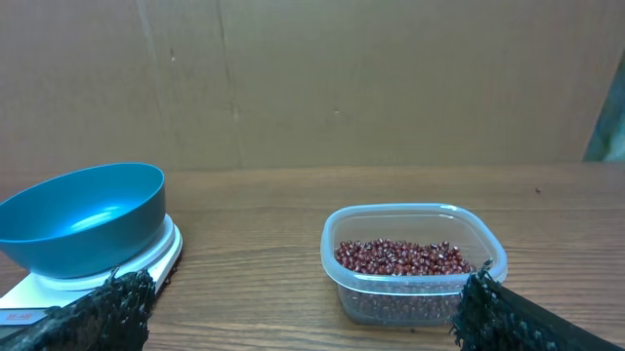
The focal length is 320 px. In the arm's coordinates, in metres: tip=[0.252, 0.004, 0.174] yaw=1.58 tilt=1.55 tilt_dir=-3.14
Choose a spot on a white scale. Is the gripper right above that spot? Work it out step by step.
White scale: at (40, 292)
Going straight down, the gripper lands: below the picture
Gap right in the picture ≈ -0.286 m
Gap up in the picture ≈ 0.168 m
Picture right, in the arm's axes = (cos(yaw), sin(yaw)) = (cos(1.58), sin(1.58)) = (-0.009, 1.000)
Picture up, in the arm's axes = (-sin(yaw), cos(yaw)) = (-1.000, -0.009)
Move = gap right × picture right + gap up × picture up = -0.286 × (-0.009, 1.000) + 0.168 × (-1.000, -0.009) = (-0.165, -0.288) m
Goal = tip + move = (0.252, 0.004) + (-0.165, -0.288) = (0.087, -0.284) m
Distance to move = √((-0.165)² + (-0.288)²) = 0.332 m
Lined up (within 0.02 m)? 0.332 ≥ 0.02, so no
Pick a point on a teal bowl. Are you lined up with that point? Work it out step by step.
Teal bowl: at (81, 220)
Going straight down, the gripper lands: below the picture
Gap right in the picture ≈ -0.298 m
Gap up in the picture ≈ 0.263 m
Picture right, in the arm's axes = (cos(yaw), sin(yaw)) = (cos(1.58), sin(1.58)) = (-0.009, 1.000)
Picture up, in the arm's axes = (-sin(yaw), cos(yaw)) = (-1.000, -0.009)
Move = gap right × picture right + gap up × picture up = -0.298 × (-0.009, 1.000) + 0.263 × (-1.000, -0.009) = (-0.260, -0.300) m
Goal = tip + move = (0.252, 0.004) + (-0.260, -0.300) = (-0.008, -0.296) m
Distance to move = √((-0.260)² + (-0.300)²) = 0.397 m
Lined up (within 0.02 m)? 0.397 ≥ 0.02, so no
